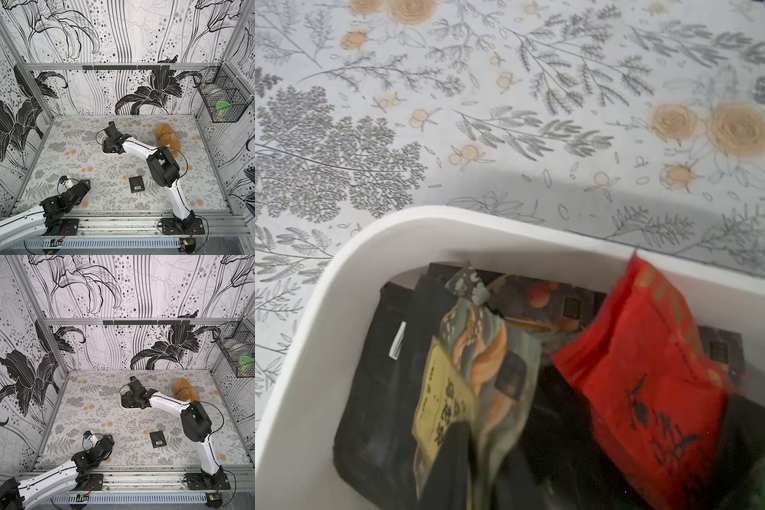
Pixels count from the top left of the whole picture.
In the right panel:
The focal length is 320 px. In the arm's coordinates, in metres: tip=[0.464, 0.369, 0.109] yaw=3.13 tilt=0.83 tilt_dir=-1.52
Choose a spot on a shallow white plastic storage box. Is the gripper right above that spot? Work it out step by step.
Shallow white plastic storage box: at (370, 245)
Spot straight below the gripper: (480, 438)
Error right in the picture: about -0.050 m
Error up in the picture: about 0.065 m
Picture right, in the arm's axes = (cos(yaw), sin(yaw)) = (cos(3.13), sin(3.13)) = (-1.000, 0.012)
Picture up, in the arm's axes = (-sin(yaw), cos(yaw)) = (-0.012, -1.000)
Move = error right * picture right + error up * picture up = -0.050 * (-1.000, 0.012) + 0.065 * (-0.012, -1.000) = (0.049, -0.066) m
New position = tip + move = (0.464, 0.369) + (0.049, -0.066) = (0.513, 0.303) m
Length of the move = sqrt(0.049^2 + (-0.066)^2) = 0.082 m
Lined up (within 0.02 m)? 0.082 >= 0.02, so no
